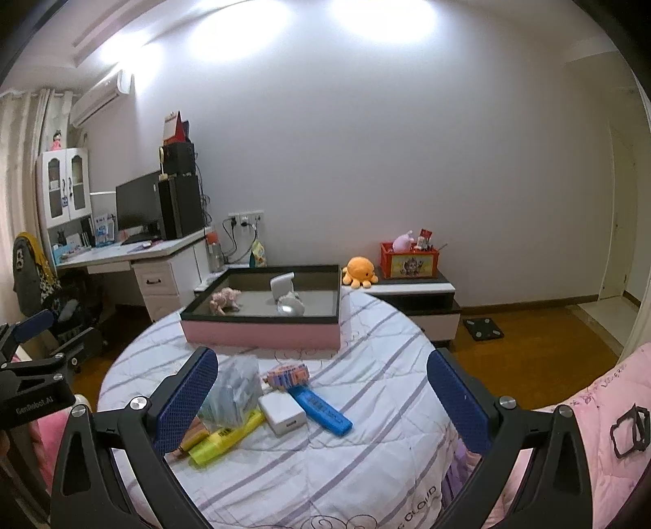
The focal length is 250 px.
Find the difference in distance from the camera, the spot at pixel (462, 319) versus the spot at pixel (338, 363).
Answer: About 1.26 m
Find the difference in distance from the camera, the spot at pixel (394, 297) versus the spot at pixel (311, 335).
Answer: About 0.89 m
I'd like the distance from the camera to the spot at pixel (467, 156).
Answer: About 1.26 m
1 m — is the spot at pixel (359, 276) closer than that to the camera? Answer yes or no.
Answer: No
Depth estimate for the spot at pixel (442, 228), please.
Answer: About 1.46 m
